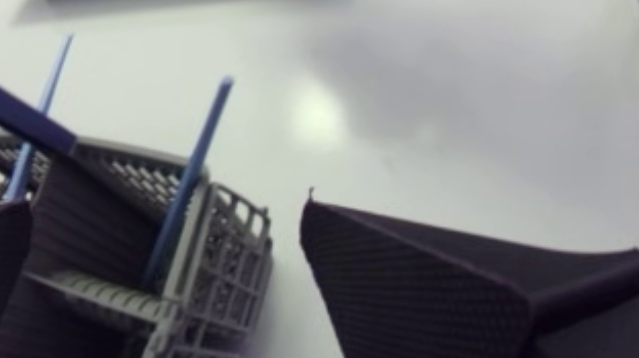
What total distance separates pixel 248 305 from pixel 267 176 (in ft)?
0.318

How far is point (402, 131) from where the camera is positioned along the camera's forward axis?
28.6 centimetres

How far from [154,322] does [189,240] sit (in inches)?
1.27

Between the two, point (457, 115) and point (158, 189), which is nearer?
point (158, 189)

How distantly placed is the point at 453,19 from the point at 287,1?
129 millimetres

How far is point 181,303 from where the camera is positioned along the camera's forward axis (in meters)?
0.144

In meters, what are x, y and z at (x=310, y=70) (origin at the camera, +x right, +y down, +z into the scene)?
(-0.005, -0.073, 0.313)

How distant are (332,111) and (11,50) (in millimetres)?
343

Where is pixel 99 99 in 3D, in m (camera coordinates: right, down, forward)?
(-0.174, -0.063, 0.336)

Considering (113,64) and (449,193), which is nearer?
(449,193)

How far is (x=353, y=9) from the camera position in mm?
329

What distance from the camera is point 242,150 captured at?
29.8 cm

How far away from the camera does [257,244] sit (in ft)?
0.698

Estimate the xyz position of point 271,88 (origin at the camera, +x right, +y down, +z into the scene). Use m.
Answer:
(-0.032, -0.062, 0.314)

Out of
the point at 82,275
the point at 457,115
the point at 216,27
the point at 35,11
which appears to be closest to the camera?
the point at 82,275

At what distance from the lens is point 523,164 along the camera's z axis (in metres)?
0.265

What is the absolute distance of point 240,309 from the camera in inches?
8.07

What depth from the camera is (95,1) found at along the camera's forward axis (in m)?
0.388

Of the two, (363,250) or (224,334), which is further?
(224,334)

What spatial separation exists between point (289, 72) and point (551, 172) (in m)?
0.189

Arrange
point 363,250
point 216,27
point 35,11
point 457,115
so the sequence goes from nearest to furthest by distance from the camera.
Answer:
point 363,250 → point 457,115 → point 216,27 → point 35,11

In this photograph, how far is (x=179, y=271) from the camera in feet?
0.476

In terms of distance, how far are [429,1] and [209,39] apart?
172 mm
